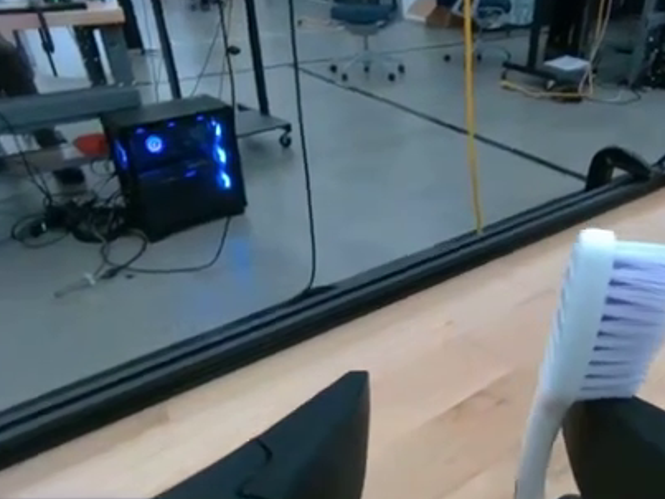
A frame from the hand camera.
Where along the depth axis is the upright toothbrush located at [591, 356], counting from the camera? Give it in inches. No need to be exact. Format: JSON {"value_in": 3}
can u tell if the upright toothbrush located at [591, 356] is left or right of gripper
Format: JSON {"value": "right"}
